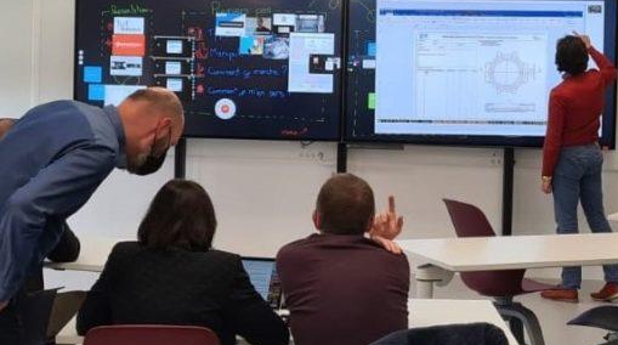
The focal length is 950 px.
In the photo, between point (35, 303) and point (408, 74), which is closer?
point (35, 303)

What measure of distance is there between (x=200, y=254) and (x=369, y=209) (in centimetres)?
47

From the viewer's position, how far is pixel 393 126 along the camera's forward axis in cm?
665

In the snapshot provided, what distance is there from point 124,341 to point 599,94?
4.55 m

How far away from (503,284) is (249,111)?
2849 mm

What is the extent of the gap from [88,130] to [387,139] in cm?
447

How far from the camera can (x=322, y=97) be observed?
665 centimetres

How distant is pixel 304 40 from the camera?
261 inches

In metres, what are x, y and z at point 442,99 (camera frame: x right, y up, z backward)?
(0.93, 0.51, -6.62)

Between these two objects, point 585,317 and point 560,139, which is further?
point 560,139

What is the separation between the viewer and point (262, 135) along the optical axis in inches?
265

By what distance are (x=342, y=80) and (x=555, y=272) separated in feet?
6.93

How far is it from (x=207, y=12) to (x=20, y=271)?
4.62 meters

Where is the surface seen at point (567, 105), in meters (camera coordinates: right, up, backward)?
(1.63, 0.42, -5.92)

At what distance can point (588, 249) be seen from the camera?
12.6ft

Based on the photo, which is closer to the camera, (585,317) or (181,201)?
(181,201)

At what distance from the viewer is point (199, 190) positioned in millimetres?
2627

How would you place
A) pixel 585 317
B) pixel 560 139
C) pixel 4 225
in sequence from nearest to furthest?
pixel 4 225
pixel 585 317
pixel 560 139

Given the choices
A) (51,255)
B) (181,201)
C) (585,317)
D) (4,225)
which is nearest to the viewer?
(4,225)

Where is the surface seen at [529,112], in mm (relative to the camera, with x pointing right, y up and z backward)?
(1544, 420, -6592)

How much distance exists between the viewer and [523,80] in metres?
6.59

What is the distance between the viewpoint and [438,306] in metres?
3.04

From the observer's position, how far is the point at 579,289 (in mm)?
6416
